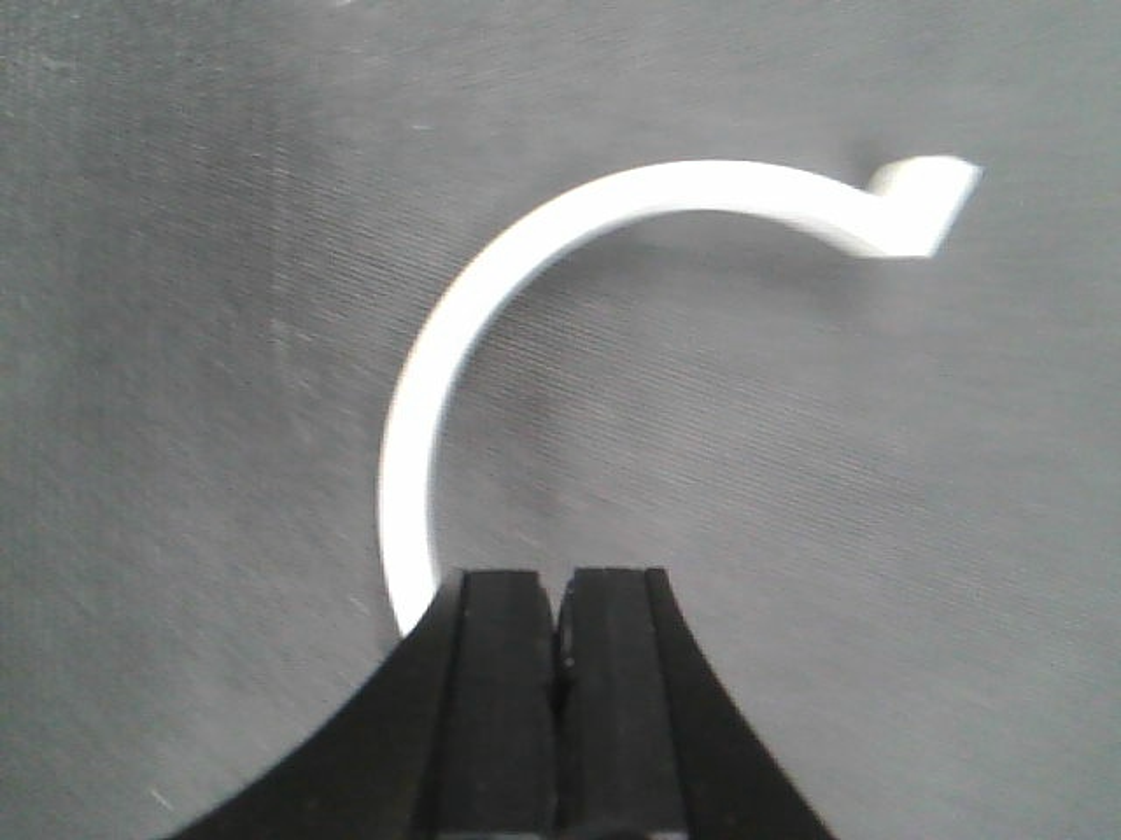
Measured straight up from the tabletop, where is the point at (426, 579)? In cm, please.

1.9 cm

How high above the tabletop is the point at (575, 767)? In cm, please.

13.3 cm

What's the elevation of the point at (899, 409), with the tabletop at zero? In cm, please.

0.0 cm

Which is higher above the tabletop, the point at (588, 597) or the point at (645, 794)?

The point at (645, 794)

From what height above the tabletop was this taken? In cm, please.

21.0 cm

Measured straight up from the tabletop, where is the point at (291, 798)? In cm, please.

13.9 cm

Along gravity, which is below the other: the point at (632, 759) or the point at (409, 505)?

The point at (409, 505)

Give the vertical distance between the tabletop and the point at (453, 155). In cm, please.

0.0 cm

